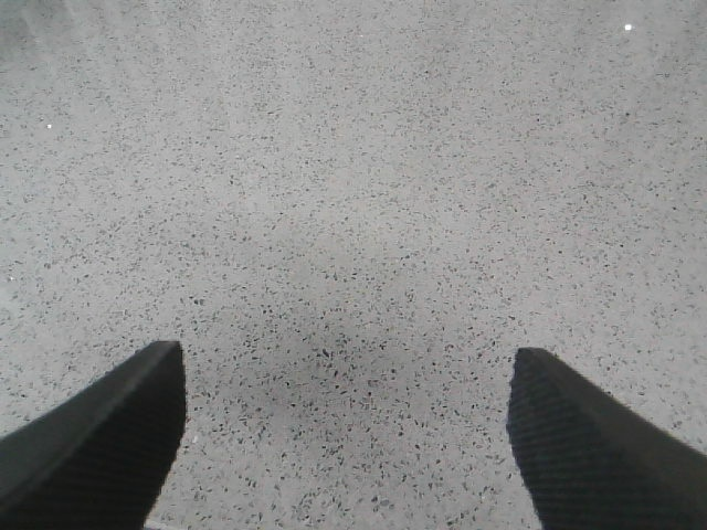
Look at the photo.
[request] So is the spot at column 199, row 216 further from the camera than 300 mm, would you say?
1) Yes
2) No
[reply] 1
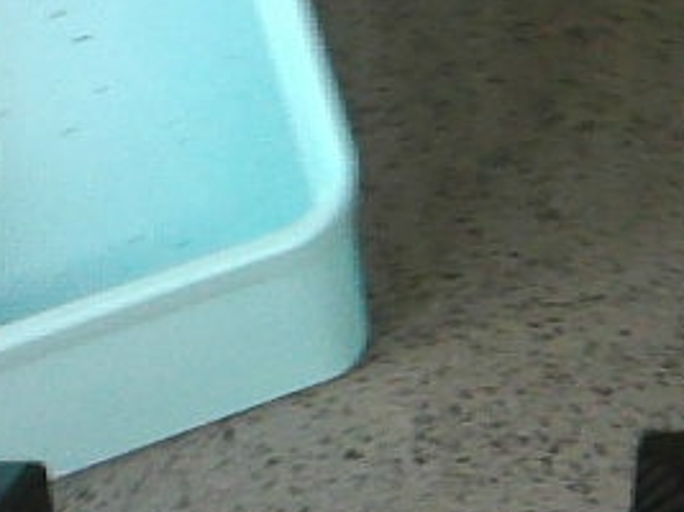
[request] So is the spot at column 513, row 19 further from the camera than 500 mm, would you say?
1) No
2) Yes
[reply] 1
